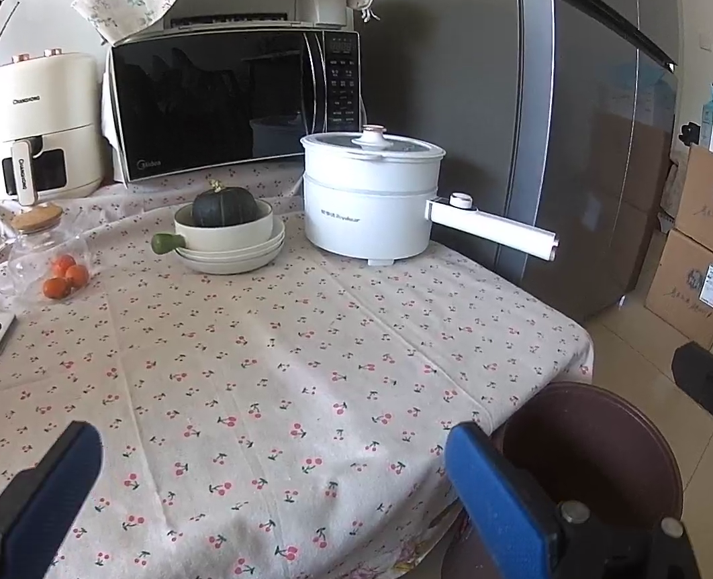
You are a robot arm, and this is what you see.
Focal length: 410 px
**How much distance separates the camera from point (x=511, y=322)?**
roughly 52.6 cm

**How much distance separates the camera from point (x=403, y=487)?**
roughly 30.9 cm

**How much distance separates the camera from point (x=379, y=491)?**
roughly 30.0 cm

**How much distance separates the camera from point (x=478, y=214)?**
roughly 59.4 cm

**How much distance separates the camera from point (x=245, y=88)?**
roughly 63.2 cm

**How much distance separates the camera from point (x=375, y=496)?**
roughly 29.8 cm

